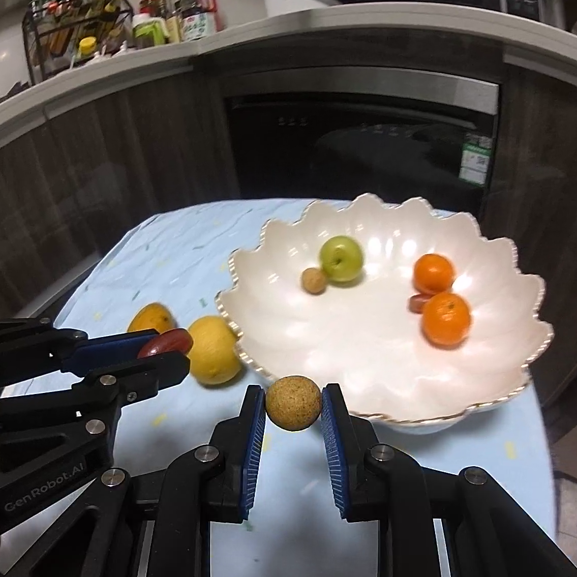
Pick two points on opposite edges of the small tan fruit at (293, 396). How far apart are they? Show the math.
Actual size ≈ 2.1 cm
Edges: (293, 375), (293, 431)
Size in pixels = 431 − 375 = 56 px
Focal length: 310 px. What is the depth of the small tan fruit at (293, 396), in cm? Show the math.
Depth = focal length × actual size / size in pixels = 310 × 2.1 / 56 = 11.6 cm
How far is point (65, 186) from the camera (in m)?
0.456
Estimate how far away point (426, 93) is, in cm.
36.6
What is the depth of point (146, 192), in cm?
61.7
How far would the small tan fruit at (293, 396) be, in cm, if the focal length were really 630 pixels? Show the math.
Depth = focal length × actual size / size in pixels = 630 × 2.1 / 56 = 23.6 cm
